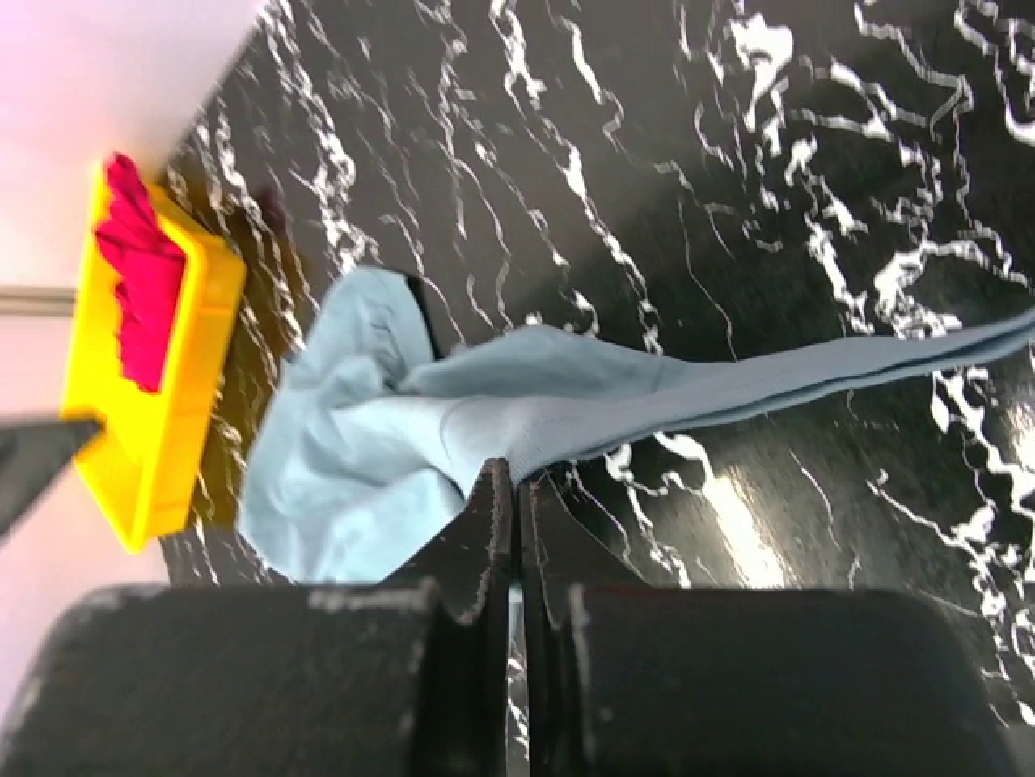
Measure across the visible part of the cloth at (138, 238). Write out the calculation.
Actual size ≈ 21.0 cm
Endpoints: (122, 156), (164, 367)
Size in the image = √((164 − 122)² + (367 − 156)²) = 215 px
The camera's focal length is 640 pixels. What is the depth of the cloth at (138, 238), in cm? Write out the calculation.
Depth = focal length × actual size ÷ size in the image = 640 × 21.0 ÷ 215 = 62.5 cm
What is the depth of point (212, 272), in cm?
60.3
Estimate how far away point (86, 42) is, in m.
0.558
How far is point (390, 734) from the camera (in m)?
0.031
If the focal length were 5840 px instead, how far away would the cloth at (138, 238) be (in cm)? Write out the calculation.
Depth = focal length × actual size ÷ size in the image = 5840 × 21.0 ÷ 215 = 570.4 cm
